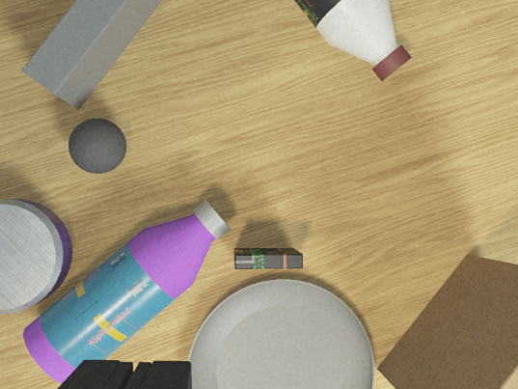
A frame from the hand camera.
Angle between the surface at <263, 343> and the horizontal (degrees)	0
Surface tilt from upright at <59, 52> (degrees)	90
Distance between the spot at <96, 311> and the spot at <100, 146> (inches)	4.7
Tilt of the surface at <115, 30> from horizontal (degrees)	90
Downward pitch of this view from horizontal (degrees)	87
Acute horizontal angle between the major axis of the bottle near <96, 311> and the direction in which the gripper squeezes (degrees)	41
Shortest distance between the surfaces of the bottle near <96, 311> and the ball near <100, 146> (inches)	2.0
